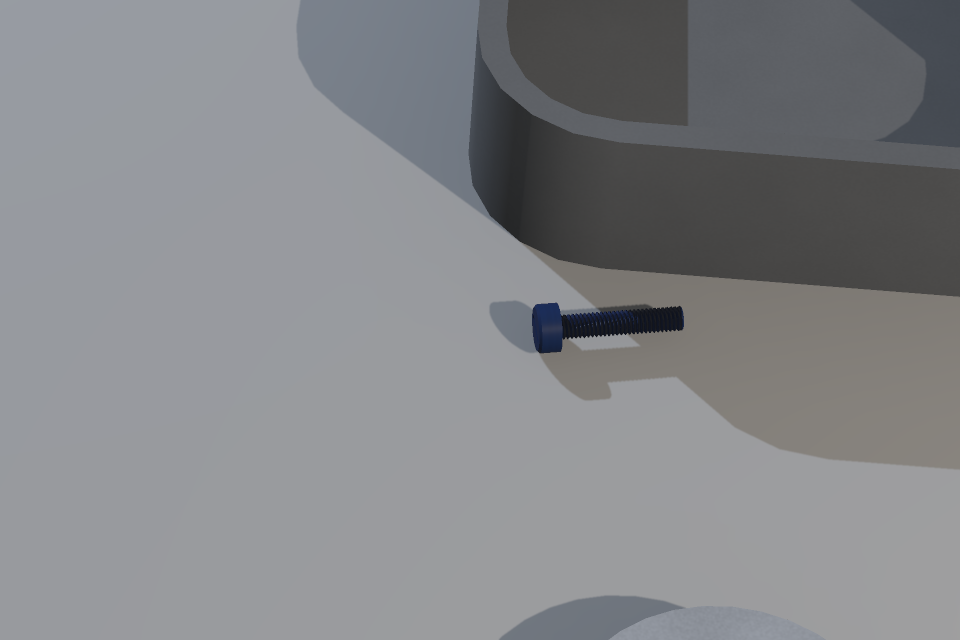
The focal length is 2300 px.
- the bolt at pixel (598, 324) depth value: 52.8 centimetres
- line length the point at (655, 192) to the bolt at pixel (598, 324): 3.3 centimetres
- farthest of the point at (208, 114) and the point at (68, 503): the point at (208, 114)
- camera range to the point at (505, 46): 53.2 centimetres
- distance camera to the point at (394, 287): 54.2 centimetres
